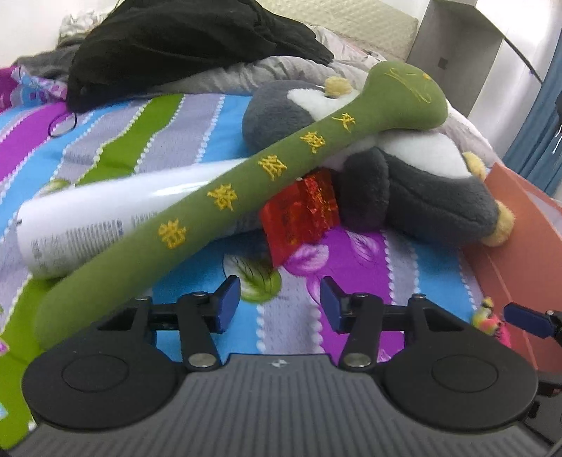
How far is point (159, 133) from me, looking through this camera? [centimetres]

Roughly 27.5 centimeters.

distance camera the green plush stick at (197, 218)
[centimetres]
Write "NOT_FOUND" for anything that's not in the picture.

Approximately 14.2 centimeters.

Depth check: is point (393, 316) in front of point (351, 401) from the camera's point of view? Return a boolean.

false

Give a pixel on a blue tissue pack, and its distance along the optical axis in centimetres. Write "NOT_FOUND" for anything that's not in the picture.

NOT_FOUND

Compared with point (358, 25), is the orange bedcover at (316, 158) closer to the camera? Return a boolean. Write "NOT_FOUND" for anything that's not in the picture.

NOT_FOUND

